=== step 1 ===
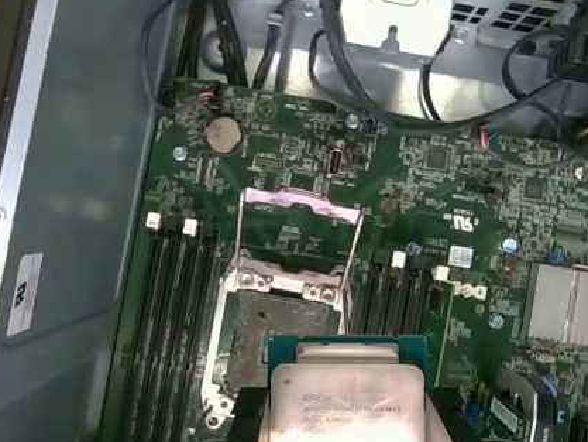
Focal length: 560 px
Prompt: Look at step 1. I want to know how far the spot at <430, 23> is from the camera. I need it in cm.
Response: 23.7 centimeters.

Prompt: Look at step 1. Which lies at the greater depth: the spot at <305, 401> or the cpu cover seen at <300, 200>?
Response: The cpu cover seen at <300, 200>.

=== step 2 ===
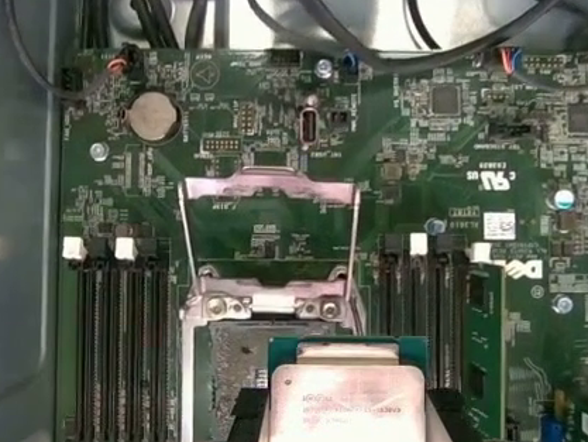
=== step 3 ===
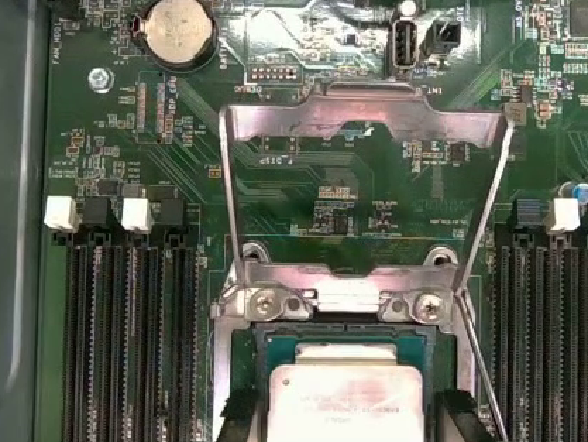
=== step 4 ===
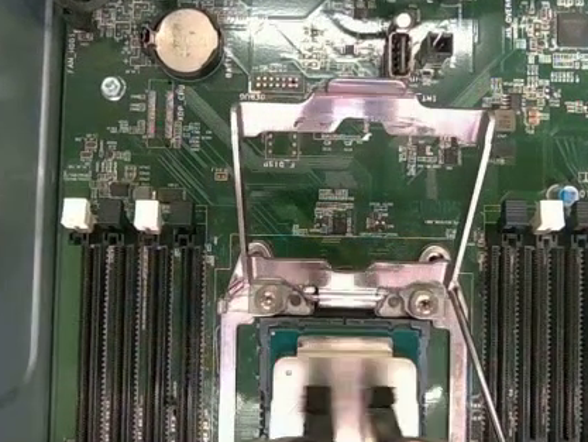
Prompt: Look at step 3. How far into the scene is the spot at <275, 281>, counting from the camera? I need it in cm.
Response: 16.1 centimeters.

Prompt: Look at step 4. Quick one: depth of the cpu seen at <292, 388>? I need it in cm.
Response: 16.2 centimeters.

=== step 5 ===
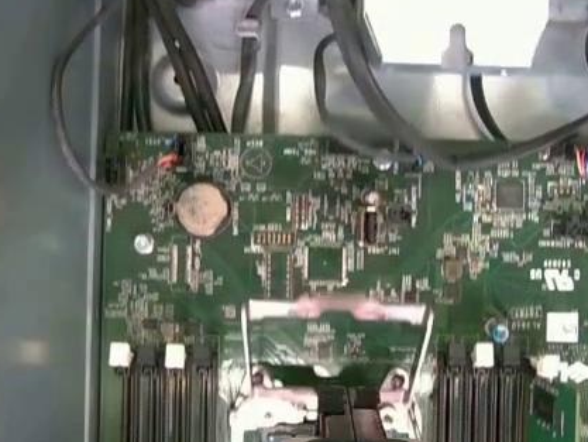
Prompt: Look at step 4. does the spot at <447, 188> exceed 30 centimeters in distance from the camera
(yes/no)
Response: No.

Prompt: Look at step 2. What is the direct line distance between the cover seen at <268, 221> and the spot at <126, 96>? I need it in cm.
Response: 8.0 centimeters.

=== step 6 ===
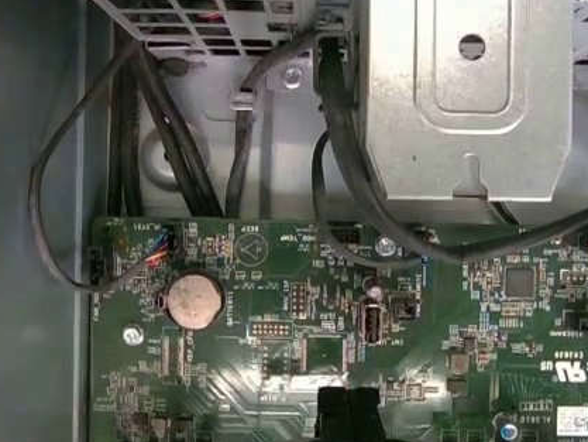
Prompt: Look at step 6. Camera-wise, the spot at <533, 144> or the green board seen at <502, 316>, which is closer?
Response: The spot at <533, 144>.

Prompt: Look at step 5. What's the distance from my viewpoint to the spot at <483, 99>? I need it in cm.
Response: 22.4 centimeters.

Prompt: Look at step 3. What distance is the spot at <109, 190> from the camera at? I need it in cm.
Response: 16.7 centimeters.

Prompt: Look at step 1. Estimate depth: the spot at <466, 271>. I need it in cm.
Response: 31.7 centimeters.

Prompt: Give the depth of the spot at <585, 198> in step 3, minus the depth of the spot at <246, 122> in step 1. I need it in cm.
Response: -16.8 centimeters.

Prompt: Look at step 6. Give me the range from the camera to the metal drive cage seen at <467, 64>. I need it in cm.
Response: 12.7 centimeters.

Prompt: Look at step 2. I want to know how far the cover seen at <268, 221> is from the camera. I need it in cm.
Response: 23.5 centimeters.

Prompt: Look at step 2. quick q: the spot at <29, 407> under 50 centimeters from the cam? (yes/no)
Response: Yes.

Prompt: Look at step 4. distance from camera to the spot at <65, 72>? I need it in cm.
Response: 17.8 centimeters.

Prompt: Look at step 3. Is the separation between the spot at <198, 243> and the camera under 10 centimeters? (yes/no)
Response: No.

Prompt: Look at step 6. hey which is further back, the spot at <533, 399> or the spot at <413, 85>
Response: The spot at <533, 399>.

